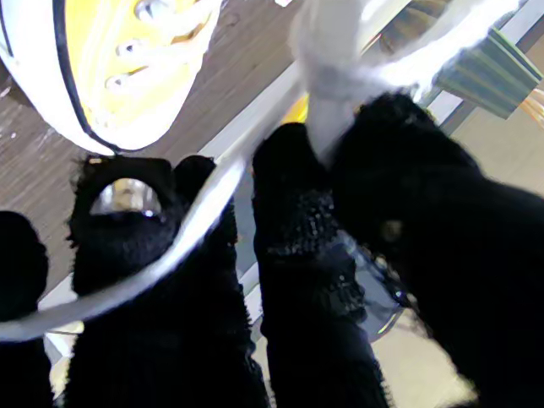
Prompt: Can you tell if pixel <193, 136> is closer to the camera than pixel <33, 62>? Answer yes or no.
Response: no

Prompt: From this vantage point, how far off is pixel <182, 141>?
Response: about 43.6 centimeters

Prompt: Report the point-to-point distance between pixel <359, 384> and pixel <182, 141>.
Response: about 36.7 centimeters

Prompt: What's the camera's distance to pixel <348, 24>?
Response: about 9.5 centimeters

Prompt: Any idea how far pixel <340, 301> is from pixel <348, 24>?
Response: about 5.8 centimeters

Prompt: What is the distance between the camera and pixel <340, 301>?
Response: about 10.6 centimeters

Prompt: Is pixel <332, 118> nearer than 20 centimeters to the camera or not? Answer yes or no.
Response: yes

